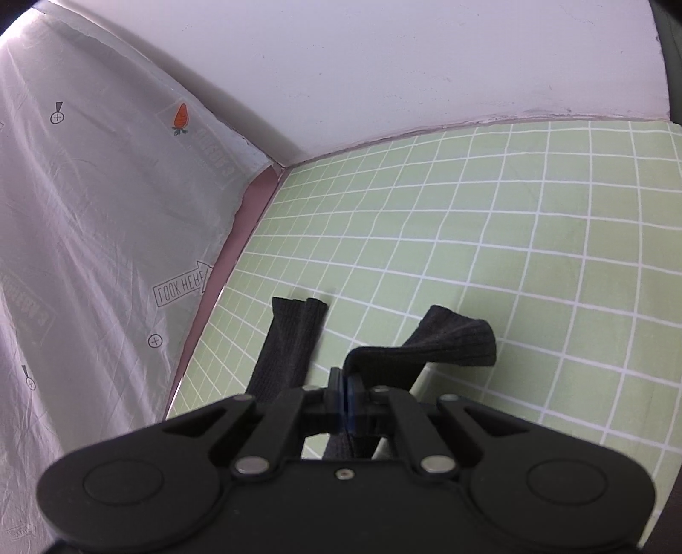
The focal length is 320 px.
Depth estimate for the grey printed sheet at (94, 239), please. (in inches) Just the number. 16.1
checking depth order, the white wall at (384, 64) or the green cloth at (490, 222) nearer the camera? green cloth
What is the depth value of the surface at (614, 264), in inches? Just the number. 6.4
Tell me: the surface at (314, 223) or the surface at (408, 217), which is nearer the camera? surface at (408, 217)
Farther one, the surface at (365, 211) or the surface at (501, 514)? surface at (365, 211)
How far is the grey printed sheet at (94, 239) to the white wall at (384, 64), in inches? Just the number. 20.6
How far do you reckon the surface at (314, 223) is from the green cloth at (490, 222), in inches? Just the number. 10.5
